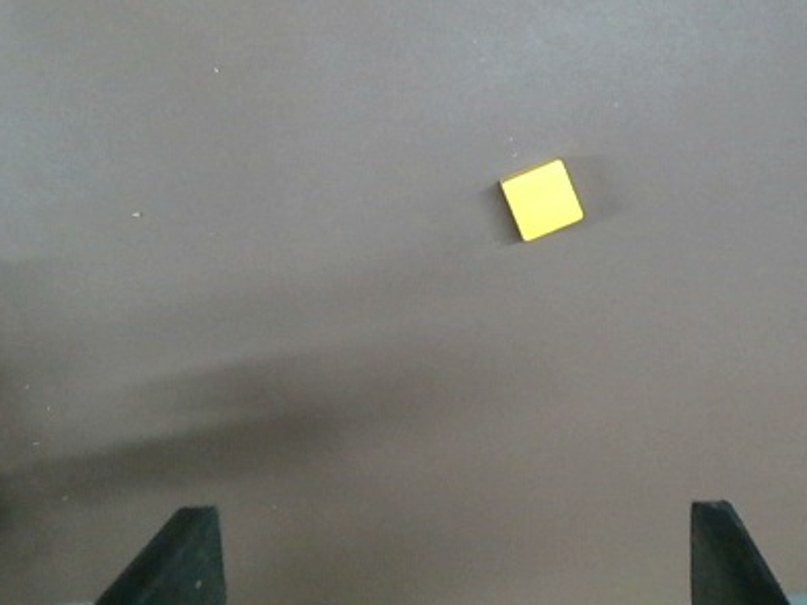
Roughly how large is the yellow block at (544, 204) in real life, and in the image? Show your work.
True size ≈ 5.6 cm
Opposite edges: (530, 168), (555, 231)
Size in the image = √((555 − 530)² + (231 − 168)²) = 68 px
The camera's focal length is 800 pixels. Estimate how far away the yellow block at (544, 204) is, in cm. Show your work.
Depth = focal length × true size / size in the image = 800 × 5.6 / 68 = 65.9 cm
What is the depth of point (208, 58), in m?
0.647
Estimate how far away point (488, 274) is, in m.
0.675
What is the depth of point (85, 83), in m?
0.646
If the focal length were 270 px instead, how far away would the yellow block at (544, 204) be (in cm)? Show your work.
Depth = focal length × true size / size in the image = 270 × 5.6 / 68 = 22.2 cm
